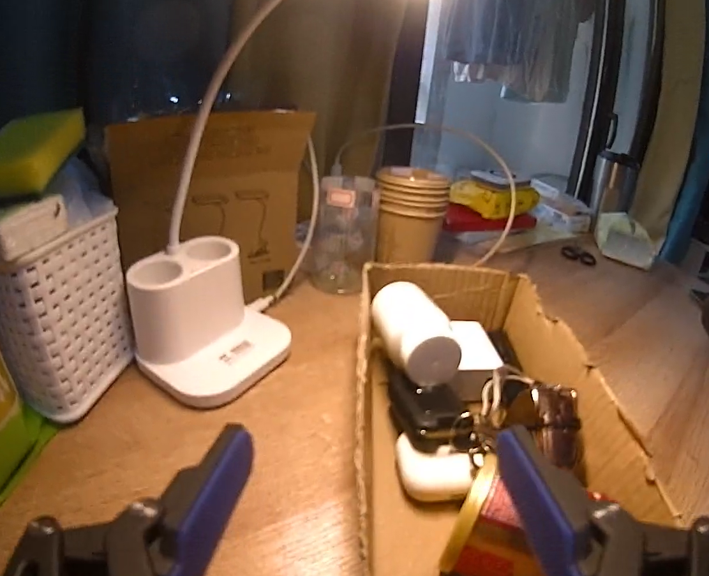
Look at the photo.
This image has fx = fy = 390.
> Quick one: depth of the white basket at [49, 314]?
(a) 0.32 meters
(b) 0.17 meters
(b) 0.17 meters
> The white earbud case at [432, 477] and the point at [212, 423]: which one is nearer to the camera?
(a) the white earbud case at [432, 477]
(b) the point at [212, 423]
(a) the white earbud case at [432, 477]
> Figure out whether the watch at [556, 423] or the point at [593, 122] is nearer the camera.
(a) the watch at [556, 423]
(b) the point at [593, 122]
(a) the watch at [556, 423]
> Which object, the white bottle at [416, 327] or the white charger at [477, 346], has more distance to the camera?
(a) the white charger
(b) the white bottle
(a) the white charger
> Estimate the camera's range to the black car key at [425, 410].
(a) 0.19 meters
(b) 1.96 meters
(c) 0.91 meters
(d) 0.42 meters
(a) 0.19 meters
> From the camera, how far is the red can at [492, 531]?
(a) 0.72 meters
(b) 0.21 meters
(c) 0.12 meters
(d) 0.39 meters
(c) 0.12 meters
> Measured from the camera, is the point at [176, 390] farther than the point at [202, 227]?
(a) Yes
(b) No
(b) No
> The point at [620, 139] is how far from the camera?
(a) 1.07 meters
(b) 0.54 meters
(a) 1.07 meters
